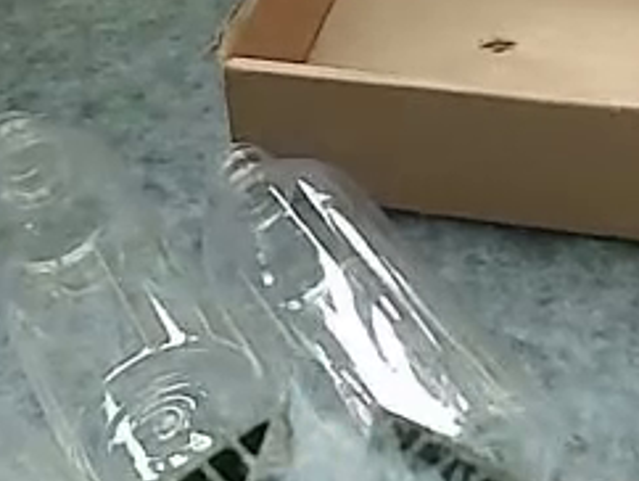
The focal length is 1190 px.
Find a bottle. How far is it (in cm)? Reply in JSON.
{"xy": [149, 381], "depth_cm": 26.9}
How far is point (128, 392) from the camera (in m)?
0.267
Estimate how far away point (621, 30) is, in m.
0.369
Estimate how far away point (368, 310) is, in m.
0.284
